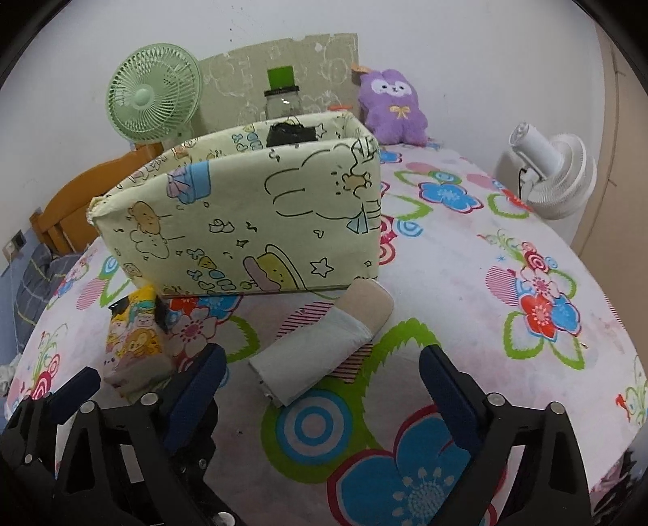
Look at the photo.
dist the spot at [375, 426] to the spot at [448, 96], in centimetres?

73.6

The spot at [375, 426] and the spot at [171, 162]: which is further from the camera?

spot at [171, 162]

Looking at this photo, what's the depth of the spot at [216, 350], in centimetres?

10.0

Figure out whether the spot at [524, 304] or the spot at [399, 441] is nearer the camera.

spot at [399, 441]

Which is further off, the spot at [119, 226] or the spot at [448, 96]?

spot at [448, 96]

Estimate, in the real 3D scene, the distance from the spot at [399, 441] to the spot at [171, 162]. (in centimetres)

29.6

